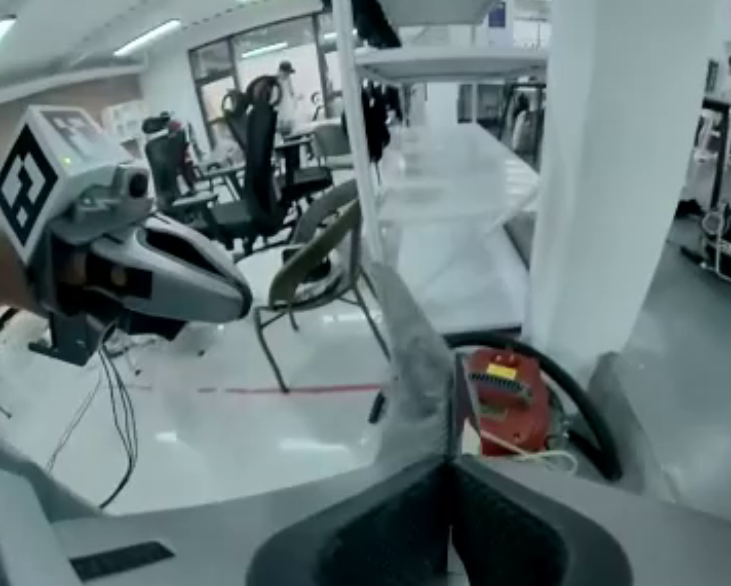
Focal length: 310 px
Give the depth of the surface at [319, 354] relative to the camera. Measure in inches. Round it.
54 inches.

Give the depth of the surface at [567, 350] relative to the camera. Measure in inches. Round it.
27 inches.

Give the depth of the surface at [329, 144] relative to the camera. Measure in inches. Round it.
91 inches.

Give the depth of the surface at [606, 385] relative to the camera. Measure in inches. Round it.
25 inches.

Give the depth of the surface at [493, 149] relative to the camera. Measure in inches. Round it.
55 inches.

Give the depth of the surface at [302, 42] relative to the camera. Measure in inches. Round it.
154 inches.

